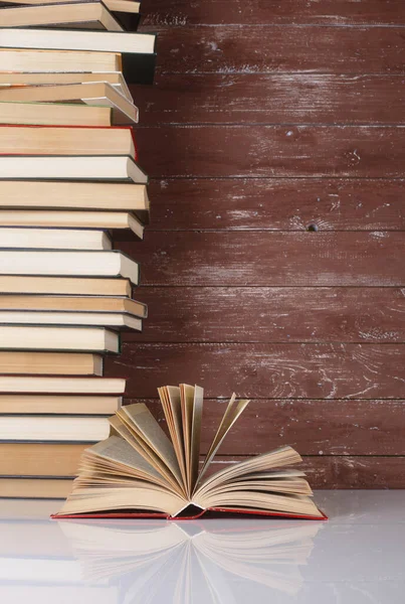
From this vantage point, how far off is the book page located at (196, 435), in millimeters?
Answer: 1177 mm
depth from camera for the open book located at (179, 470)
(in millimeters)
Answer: 1169 mm
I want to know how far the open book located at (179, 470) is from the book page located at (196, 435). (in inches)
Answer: 1.6 in
